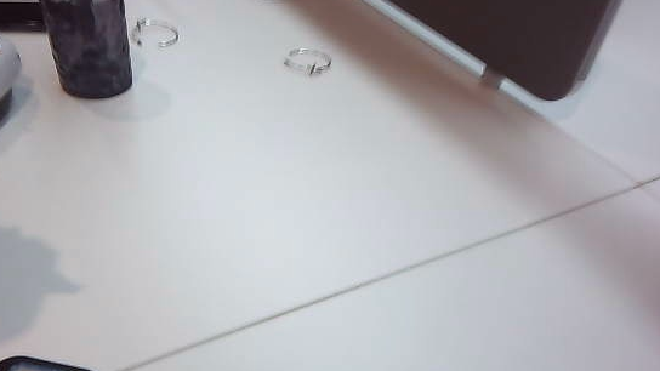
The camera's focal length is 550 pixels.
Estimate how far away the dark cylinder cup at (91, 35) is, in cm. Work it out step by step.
Real size ≈ 7.3 cm
Opposite edges: (50, 43), (126, 30)
Size in the image = √((126 - 50)² + (43 - 30)²) = 77 px
Depth = focal length × real size / size in the image = 550 × 7.3 / 77 = 52.1 cm
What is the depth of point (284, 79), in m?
0.622
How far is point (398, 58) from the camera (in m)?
0.677
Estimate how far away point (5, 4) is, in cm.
70.6
